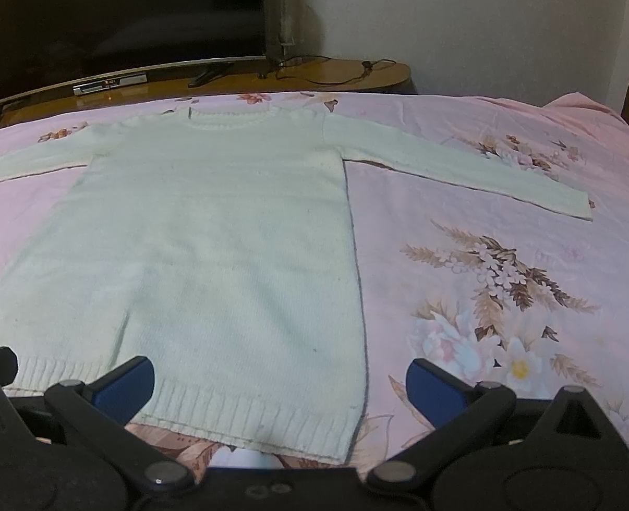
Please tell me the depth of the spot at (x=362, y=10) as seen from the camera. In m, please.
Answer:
1.222 meters
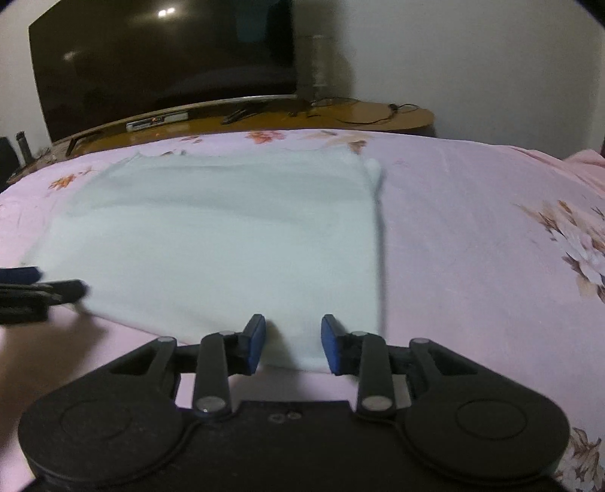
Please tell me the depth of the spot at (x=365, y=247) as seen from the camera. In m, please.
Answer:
0.199 meters
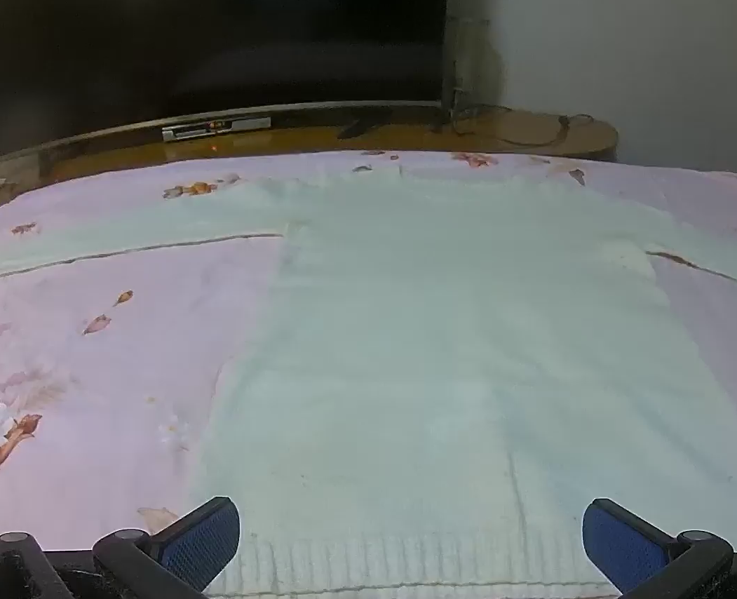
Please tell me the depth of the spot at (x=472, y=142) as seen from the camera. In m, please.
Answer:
1.108 meters
